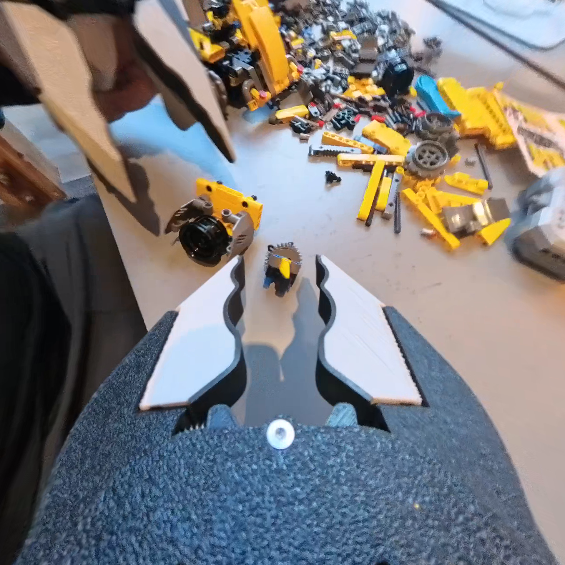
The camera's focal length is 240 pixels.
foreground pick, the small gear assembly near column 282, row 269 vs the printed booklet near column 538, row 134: small gear assembly
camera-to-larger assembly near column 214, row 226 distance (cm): 17.4
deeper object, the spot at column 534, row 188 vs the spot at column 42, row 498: spot at column 534, row 188
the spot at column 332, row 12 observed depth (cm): 36.2
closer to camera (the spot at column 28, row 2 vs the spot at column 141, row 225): spot at column 28, row 2
